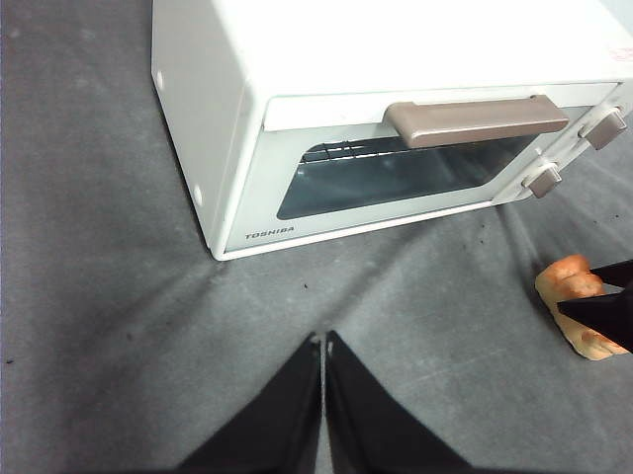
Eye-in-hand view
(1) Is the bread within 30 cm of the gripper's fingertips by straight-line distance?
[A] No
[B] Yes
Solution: A
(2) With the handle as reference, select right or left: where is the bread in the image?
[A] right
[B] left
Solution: A
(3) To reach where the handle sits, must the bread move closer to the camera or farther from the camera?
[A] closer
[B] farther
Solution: A
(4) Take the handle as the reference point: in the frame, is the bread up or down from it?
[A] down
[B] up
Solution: A
